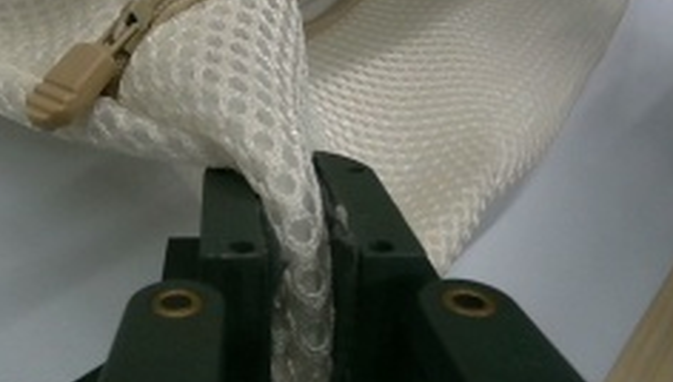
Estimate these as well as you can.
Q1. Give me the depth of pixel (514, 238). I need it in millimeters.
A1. Approximately 205 millimeters

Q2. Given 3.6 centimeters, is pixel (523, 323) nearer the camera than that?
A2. No

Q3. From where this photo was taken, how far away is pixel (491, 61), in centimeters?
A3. Approximately 21.0 centimeters

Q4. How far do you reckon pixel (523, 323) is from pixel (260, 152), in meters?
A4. Approximately 0.040 meters

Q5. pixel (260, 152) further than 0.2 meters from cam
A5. No

